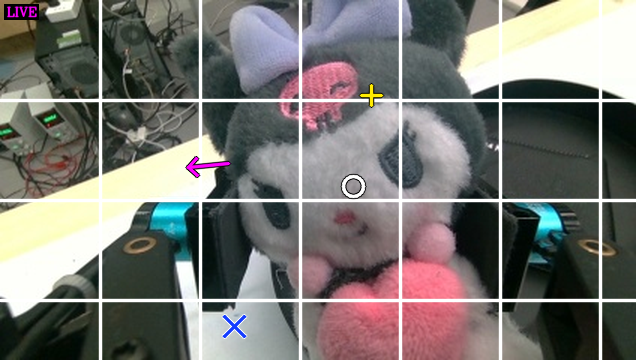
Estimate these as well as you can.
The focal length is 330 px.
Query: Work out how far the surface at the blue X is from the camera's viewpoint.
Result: Roughly 19.3 cm
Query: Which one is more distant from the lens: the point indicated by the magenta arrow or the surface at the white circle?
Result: The point indicated by the magenta arrow
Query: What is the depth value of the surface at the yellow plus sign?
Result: Roughly 7.5 cm
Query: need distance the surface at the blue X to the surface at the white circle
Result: Roughly 15.8 cm
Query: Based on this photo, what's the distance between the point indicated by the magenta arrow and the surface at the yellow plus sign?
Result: Roughly 24.8 cm
